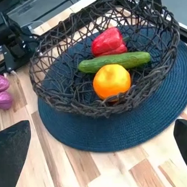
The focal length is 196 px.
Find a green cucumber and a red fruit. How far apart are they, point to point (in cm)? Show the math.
Green cucumber: at (114, 61), depth ≈ 43.5 cm
Red fruit: at (108, 40), depth ≈ 45.3 cm
Difference in the image plane ≈ 5.2 cm
Depth difference = 45.3 - 43.5 = 1.8 cm
Straight-line distance = √(difference in the image plane² + depth difference²) = √(5.2² + 1.8²) = 5.5 cm
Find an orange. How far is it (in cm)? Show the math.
Position in the image: (111, 81)
Edge pixels: (92, 86), (129, 74)
Apparent size = √((129 - 92)² + (86 - 74)²) = 39 px
Real size ≈ 7.7 cm
Distance = focal length × real size / apparent size = 196 × 7.7 / 39 = 38.7 cm
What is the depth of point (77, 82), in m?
0.49
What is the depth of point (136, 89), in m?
0.30
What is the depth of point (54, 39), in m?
0.65
